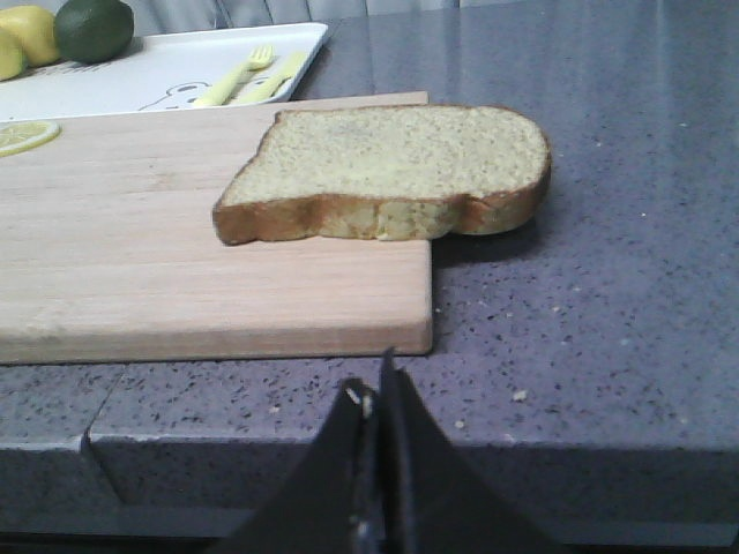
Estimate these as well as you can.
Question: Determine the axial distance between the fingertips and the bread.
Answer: Around 0.162 m

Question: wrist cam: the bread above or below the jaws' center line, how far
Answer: 0.020 m up

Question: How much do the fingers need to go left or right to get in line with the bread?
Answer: 0.008 m to the right

